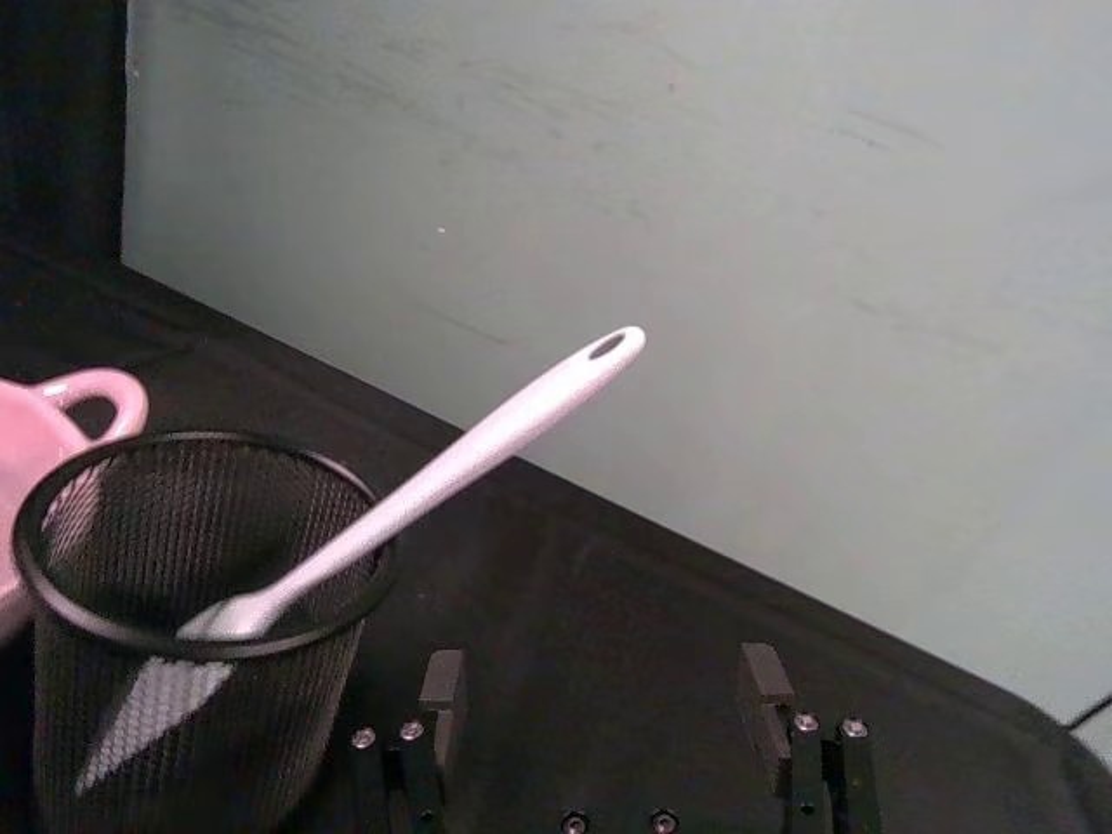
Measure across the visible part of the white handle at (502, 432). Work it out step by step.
True size: about 13.0 cm
Opposite edges: (271, 602), (642, 330)
Apparent size = sqrt((642 - 271)^2 + (602 - 330)^2) = 460 px
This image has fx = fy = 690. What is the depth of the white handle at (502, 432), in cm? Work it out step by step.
Depth = focal length * true size / apparent size = 690 * 13.0 / 460 = 19.5 cm
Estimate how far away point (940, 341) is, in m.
0.64
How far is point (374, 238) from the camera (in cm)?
77.0
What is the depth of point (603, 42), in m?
0.63
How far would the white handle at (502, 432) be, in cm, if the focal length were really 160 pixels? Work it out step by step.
Depth = focal length * true size / apparent size = 160 * 13.0 / 460 = 4.5 cm
